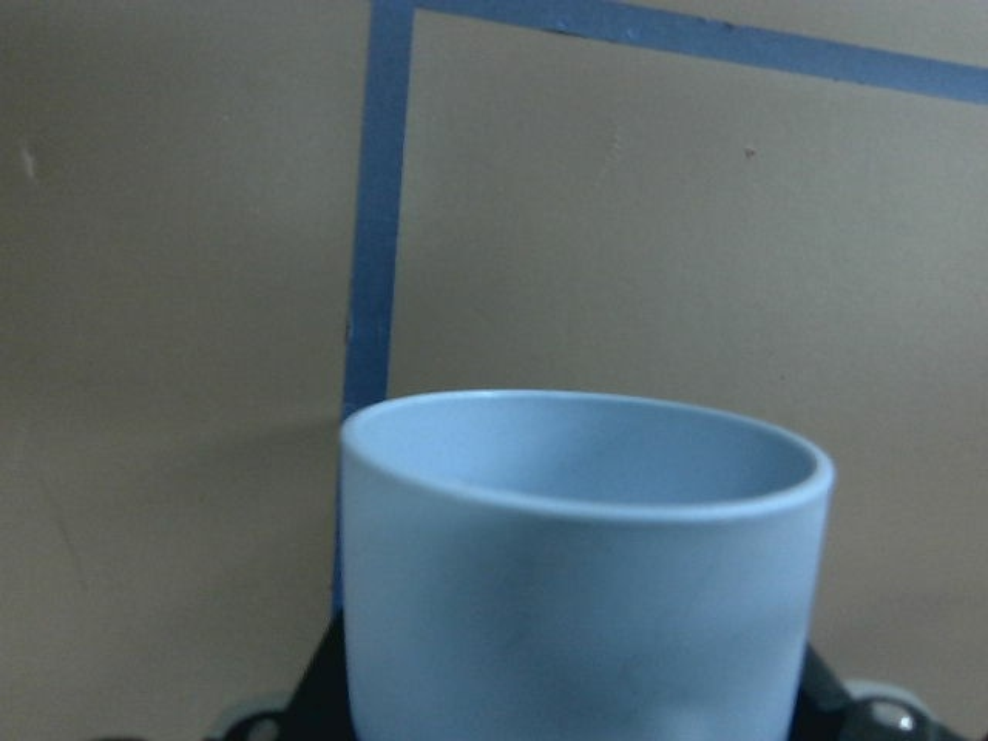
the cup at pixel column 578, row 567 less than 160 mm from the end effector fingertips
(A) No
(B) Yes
B

